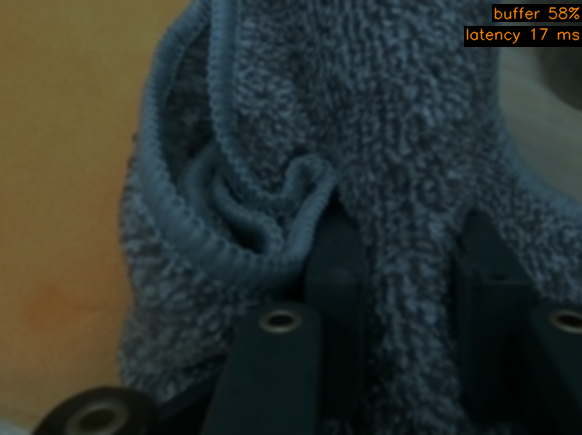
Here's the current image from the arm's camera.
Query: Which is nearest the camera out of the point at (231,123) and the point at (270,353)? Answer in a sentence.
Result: The point at (270,353) is nearer the lens.
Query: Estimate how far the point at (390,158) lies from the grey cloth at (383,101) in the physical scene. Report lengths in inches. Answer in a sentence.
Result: That's roughly 0.4 inches.
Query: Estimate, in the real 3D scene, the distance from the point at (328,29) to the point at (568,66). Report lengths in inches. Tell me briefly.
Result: Looks like 5.5 inches.
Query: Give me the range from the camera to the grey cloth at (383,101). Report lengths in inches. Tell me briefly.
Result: About 3.4 inches from the camera.
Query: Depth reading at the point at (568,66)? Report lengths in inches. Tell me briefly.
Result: Somewhere near 7.3 inches.
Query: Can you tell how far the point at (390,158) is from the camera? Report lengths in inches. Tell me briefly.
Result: Approximately 3.3 inches.
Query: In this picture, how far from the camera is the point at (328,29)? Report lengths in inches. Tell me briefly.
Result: 3.7 inches.
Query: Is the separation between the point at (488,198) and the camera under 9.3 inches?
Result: yes
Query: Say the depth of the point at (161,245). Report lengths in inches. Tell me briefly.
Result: 3.4 inches or so.
